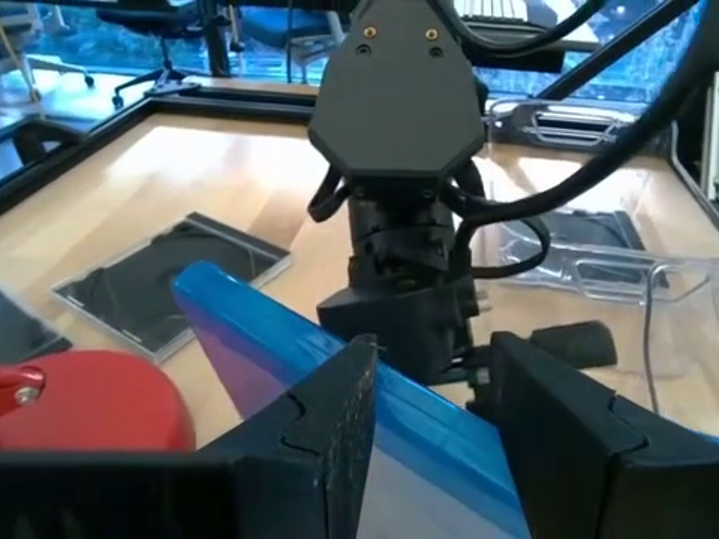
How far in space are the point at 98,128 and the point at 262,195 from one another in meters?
0.26

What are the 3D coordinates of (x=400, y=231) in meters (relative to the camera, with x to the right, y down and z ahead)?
(0.017, -0.015, 0.195)

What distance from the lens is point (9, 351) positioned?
13.55 inches

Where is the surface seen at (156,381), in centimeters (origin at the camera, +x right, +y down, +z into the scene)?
(-11.9, 6.6, 29.3)

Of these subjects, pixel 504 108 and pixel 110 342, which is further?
pixel 504 108

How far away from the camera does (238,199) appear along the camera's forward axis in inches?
19.92

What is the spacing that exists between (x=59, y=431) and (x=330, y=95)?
22.4 cm

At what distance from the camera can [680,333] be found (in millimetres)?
351

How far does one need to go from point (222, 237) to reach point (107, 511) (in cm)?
43.2

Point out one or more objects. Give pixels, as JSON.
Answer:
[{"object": "translucent blue jewel case", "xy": [268, 324]}]

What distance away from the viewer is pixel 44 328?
0.36 m

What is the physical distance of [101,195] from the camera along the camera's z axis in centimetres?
51.4

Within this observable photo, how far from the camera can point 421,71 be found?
0.19 meters

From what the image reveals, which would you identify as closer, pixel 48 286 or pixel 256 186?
pixel 48 286

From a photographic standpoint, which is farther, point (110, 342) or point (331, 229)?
point (331, 229)

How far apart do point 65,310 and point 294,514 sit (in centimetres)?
39.5

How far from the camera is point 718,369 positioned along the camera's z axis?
32.4 cm

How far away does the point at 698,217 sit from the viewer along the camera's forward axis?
1.557 feet
